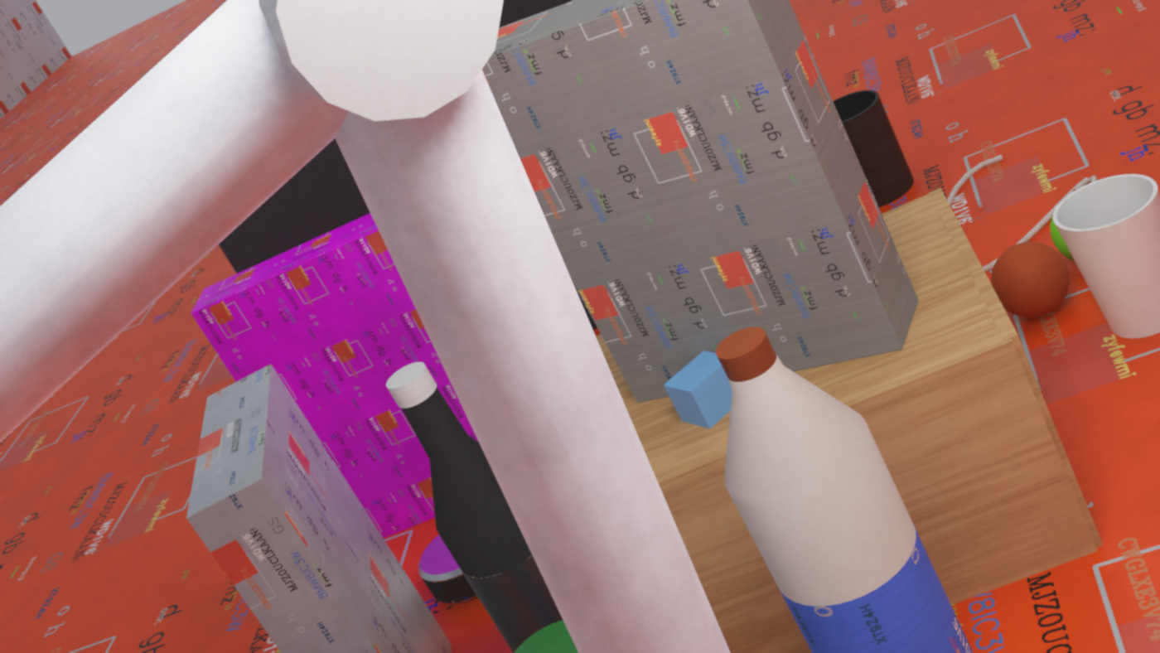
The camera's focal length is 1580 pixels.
distance from camera to the bottle at column 828, row 513 in m? Tell me briefly.
Answer:
0.87 meters from the camera.
Camera-to-surface at column 732, row 635 range in m? Tell me briefly.
Answer:
I'd estimate 1.11 meters.
What's the depth of the block at column 701, row 391 in this frame in m? Tell me briefly.
Answer:
I'd say 1.07 meters.
